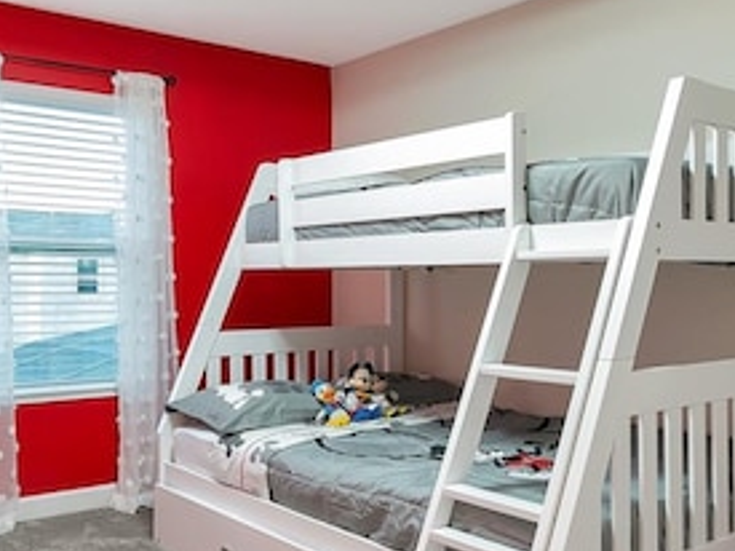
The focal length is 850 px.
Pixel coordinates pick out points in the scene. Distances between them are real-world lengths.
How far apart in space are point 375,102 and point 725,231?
7.67ft

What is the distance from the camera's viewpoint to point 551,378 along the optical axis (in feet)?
6.95

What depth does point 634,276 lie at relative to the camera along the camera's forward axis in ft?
6.84

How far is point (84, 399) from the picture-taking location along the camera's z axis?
371cm

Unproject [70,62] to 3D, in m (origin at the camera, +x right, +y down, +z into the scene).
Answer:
(-1.31, -0.94, 3.62)

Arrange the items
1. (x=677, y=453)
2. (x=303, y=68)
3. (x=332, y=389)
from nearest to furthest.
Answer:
(x=677, y=453) → (x=332, y=389) → (x=303, y=68)

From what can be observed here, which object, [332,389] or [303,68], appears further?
[303,68]

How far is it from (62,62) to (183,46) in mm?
630

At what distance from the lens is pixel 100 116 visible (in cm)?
372

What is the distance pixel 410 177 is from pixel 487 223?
567 millimetres

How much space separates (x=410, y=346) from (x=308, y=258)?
115 cm

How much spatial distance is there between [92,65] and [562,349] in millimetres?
2353

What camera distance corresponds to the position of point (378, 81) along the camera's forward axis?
172 inches

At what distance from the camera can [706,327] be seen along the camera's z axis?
3.09 m

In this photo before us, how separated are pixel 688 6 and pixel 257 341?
2149mm

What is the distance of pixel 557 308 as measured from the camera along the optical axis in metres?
3.51

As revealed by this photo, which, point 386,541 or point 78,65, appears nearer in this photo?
point 386,541

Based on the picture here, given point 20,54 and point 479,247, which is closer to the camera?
point 479,247

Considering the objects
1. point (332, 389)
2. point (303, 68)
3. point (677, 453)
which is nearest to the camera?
point (677, 453)

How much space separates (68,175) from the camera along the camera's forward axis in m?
3.63

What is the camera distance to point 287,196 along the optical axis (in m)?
3.30

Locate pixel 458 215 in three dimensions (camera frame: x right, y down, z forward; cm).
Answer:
(27, -19, 267)

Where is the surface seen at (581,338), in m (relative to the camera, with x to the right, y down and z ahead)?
(0.81, 0.24, 3.42)
